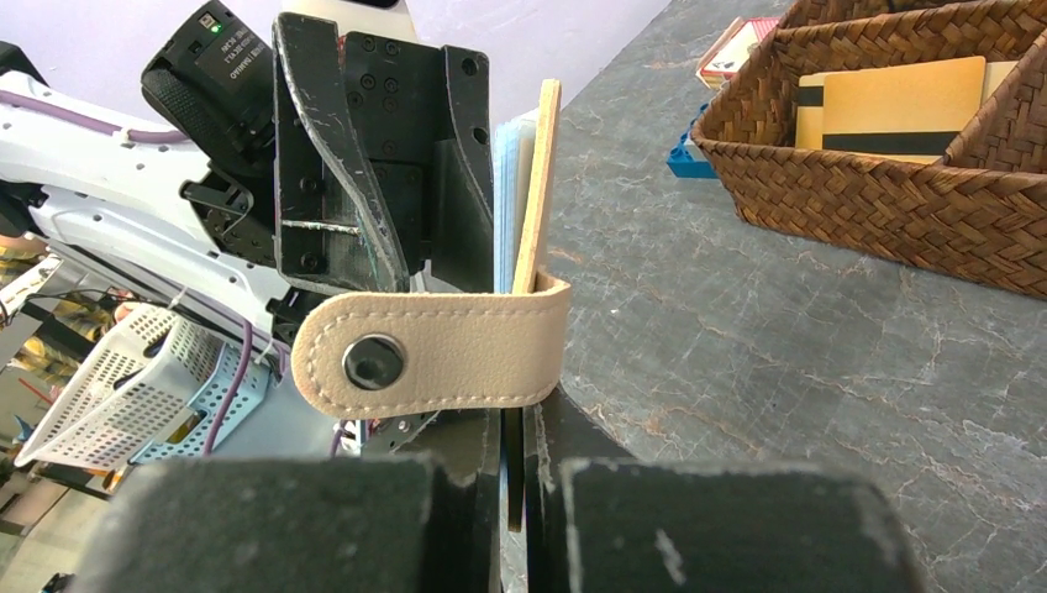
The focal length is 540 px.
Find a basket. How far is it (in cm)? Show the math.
Location: (129, 392)
Opposite edges: (79, 466), (185, 321)
Size in the image = √((185 - 79)² + (466 - 321)²) = 180 px
Actual size ≈ 24.9 cm
Depth = focal length · actual size / size in the image = 540 · 24.9 / 180 = 74.7 cm
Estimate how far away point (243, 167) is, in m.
0.295
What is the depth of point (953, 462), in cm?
21.8
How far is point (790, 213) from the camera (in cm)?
31.5
